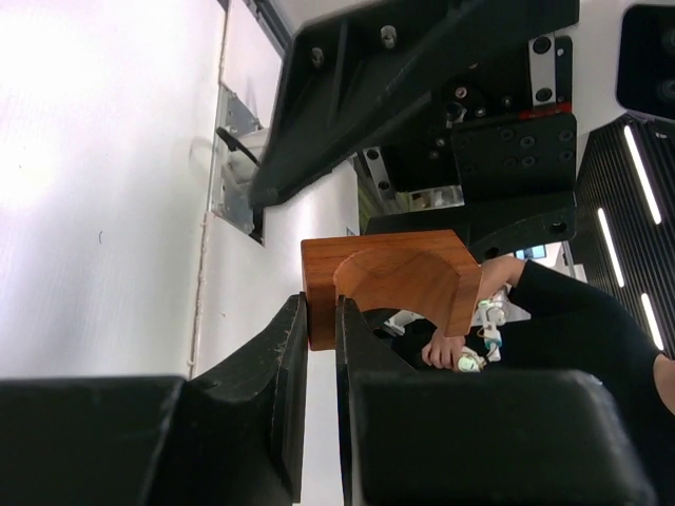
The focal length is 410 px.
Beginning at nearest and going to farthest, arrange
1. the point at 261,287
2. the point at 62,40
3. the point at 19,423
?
the point at 19,423 → the point at 62,40 → the point at 261,287

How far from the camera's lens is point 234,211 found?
559mm

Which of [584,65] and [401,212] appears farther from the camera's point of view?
[401,212]

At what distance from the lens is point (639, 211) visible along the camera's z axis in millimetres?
3969

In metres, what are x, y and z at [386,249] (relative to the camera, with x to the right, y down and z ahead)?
(0.016, -0.002, 0.151)

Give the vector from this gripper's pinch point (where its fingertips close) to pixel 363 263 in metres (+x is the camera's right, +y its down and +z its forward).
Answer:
(0.015, -0.015, 0.003)

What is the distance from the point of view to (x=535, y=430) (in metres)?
0.031

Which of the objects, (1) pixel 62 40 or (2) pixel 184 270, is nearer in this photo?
(1) pixel 62 40

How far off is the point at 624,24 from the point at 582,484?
0.605ft

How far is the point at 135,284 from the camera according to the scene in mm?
386

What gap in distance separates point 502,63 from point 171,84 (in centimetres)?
42.4

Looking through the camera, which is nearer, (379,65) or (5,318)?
(379,65)

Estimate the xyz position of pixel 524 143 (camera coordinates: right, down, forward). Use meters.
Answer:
(0.080, -0.048, 0.179)

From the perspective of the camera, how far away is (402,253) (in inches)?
6.00

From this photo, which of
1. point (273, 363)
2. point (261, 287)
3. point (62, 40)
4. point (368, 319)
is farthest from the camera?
point (261, 287)

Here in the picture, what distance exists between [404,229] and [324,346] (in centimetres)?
8.6

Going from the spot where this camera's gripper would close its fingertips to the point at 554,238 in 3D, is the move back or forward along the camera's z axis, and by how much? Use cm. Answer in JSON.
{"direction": "forward", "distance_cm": 4.6}

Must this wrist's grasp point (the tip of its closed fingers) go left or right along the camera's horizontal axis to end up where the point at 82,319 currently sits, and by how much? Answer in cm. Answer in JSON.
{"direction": "left", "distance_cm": 20.2}

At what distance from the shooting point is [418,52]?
132 millimetres

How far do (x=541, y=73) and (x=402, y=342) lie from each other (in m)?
1.069

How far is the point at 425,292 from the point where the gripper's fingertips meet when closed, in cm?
4.0

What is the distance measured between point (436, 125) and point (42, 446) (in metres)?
0.183

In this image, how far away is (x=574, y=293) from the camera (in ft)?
3.262

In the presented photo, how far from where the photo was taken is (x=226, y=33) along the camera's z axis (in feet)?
2.014

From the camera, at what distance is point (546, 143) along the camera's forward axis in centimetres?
17.7

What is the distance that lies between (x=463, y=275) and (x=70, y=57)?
1.294 feet

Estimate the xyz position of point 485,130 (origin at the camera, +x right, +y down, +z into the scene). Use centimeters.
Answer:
(6.2, -5.3, 17.8)
